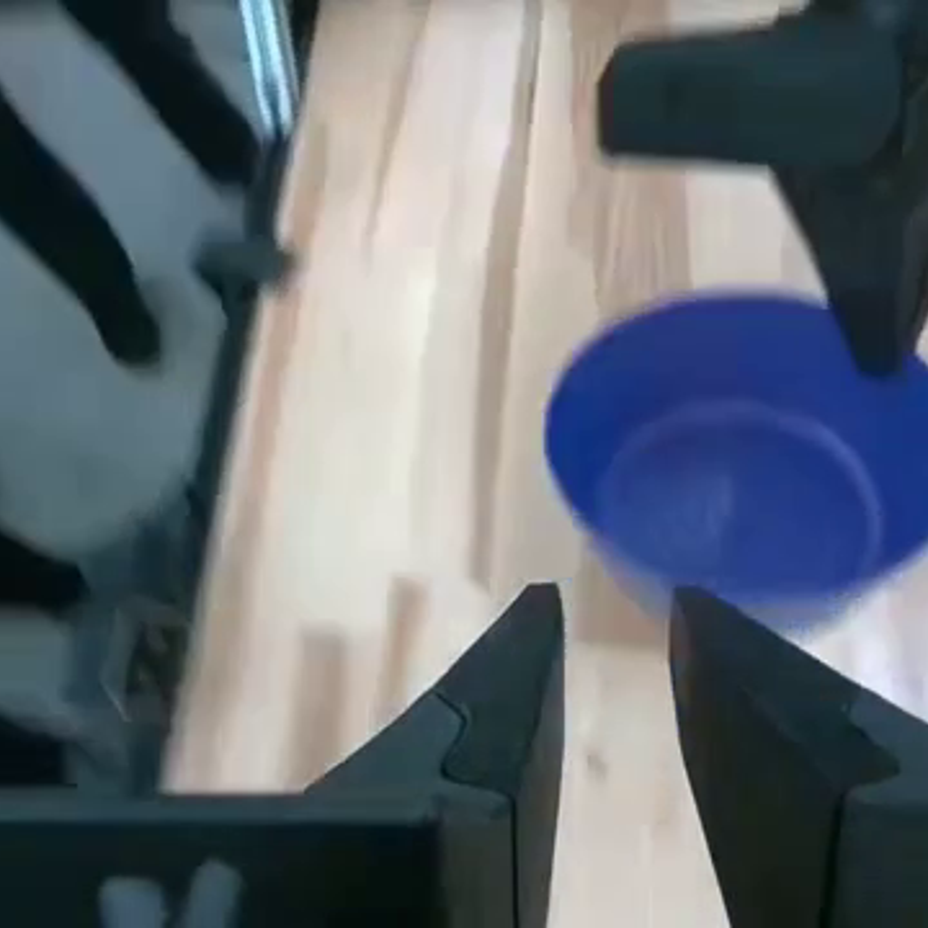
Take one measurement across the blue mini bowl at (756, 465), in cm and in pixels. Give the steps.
Actual size ≈ 10.8 cm
Edges: (662, 305), (855, 595)
Size in pixels = √((855 − 662)² + (595 − 305)²) = 348 px
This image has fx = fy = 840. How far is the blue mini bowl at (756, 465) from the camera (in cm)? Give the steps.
Distance from the camera = focal length × actual size ÷ size in pixels = 840 × 10.8 ÷ 348 = 26.1 cm
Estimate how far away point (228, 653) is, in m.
0.395
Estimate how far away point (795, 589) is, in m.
0.242
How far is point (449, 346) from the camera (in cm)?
42.8
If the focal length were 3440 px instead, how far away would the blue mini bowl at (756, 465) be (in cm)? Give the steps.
Distance from the camera = focal length × actual size ÷ size in pixels = 3440 × 10.8 ÷ 348 = 106.8 cm
